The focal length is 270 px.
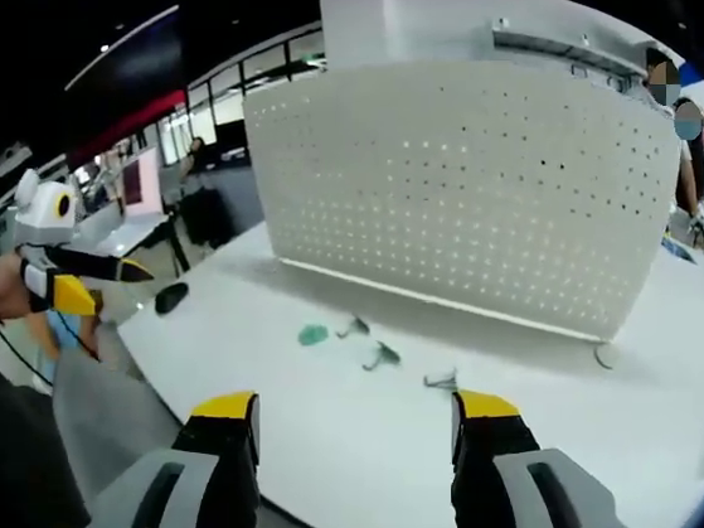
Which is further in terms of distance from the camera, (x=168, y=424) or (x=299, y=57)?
(x=299, y=57)

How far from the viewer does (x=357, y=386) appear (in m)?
0.320

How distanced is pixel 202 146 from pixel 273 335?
292.8 centimetres

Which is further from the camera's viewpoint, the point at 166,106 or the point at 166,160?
the point at 166,160

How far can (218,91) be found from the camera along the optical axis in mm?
3786

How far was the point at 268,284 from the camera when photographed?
0.532m

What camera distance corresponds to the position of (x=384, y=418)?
27.6 centimetres

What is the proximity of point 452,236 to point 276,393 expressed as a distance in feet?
1.077

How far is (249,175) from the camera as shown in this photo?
216.2cm

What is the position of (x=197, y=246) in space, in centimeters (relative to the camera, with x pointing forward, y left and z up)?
(255.5, 168.3, 20.0)

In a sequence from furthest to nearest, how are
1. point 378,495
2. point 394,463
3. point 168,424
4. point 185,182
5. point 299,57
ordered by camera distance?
point 299,57 → point 185,182 → point 168,424 → point 394,463 → point 378,495

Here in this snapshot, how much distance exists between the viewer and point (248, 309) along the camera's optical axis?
46.9 cm

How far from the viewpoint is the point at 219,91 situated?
3781mm

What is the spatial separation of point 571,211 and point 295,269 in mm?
518

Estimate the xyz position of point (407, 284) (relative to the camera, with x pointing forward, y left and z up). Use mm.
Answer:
(451, -95, -34)

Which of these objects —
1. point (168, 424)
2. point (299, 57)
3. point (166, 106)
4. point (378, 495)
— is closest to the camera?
point (378, 495)

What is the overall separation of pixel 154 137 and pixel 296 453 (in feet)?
20.762

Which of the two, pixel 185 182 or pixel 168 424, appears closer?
pixel 168 424

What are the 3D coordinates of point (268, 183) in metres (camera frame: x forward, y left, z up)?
(0.495, 0.164, 0.160)

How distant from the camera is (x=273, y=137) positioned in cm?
42.8

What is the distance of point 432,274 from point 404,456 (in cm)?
27.6

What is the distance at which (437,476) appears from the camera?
0.204 metres

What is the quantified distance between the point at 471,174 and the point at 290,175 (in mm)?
307
